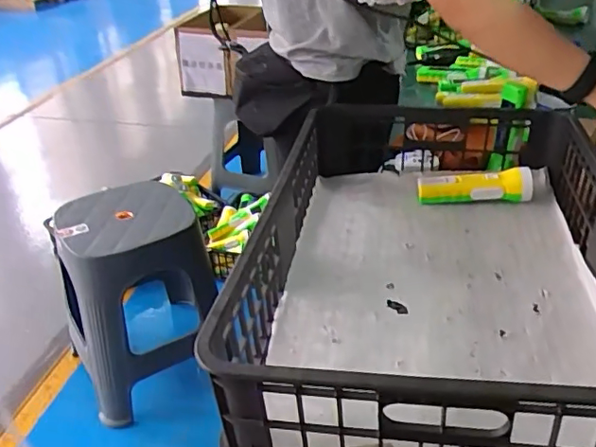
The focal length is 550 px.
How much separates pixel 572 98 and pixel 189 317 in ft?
4.705

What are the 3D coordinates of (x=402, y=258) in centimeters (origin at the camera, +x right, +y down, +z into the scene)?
(14.5, 4.8, 76.3)

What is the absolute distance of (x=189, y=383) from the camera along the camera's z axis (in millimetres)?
1404

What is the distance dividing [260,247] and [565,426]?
320mm

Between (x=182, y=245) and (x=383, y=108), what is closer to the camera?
(x=383, y=108)

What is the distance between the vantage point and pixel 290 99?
3.179 feet

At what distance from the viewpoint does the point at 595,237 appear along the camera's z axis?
2.205ft

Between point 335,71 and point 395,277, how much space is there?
0.390m

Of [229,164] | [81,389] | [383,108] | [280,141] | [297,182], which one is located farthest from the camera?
[229,164]

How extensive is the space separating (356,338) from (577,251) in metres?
0.326

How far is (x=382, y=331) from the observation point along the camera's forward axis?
0.637 metres

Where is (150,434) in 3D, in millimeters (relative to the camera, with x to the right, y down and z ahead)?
(-380, 544, 1417)

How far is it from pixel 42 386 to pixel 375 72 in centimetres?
128.3

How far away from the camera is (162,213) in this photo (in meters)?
1.425

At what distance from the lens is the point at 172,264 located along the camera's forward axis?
132.7 cm

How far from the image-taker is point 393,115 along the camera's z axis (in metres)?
0.914

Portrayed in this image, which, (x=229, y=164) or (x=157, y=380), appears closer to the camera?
(x=157, y=380)

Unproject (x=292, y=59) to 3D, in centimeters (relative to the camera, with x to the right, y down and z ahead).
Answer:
(-0.9, -29.0, 96.9)

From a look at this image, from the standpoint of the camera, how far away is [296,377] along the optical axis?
16.32 inches

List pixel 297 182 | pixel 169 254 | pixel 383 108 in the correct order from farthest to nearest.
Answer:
pixel 169 254
pixel 383 108
pixel 297 182

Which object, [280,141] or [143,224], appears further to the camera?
[143,224]

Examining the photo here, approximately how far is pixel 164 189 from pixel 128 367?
1.608 feet

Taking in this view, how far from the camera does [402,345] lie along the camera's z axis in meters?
0.616
